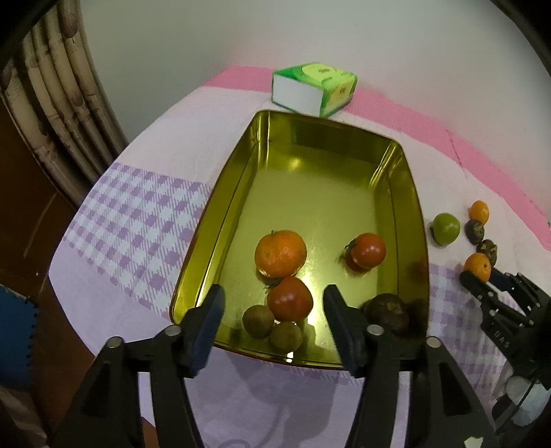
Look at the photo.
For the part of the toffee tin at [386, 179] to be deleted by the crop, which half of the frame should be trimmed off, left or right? Right.
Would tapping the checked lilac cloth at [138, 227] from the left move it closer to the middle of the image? Yes.
